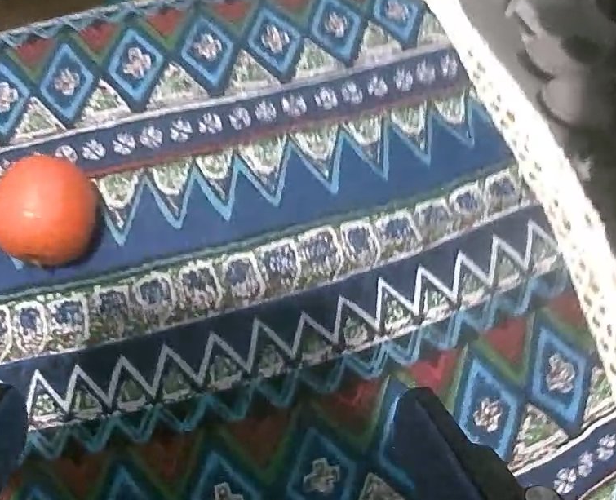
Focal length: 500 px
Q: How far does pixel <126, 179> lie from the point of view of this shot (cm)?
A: 21.7 centimetres
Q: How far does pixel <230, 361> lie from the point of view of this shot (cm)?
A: 19.0 centimetres
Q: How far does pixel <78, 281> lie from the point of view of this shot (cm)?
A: 19.6 centimetres
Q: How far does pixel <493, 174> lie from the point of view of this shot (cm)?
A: 22.6 centimetres
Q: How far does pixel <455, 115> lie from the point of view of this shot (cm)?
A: 24.2 centimetres
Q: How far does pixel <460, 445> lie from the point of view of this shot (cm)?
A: 9.1 centimetres
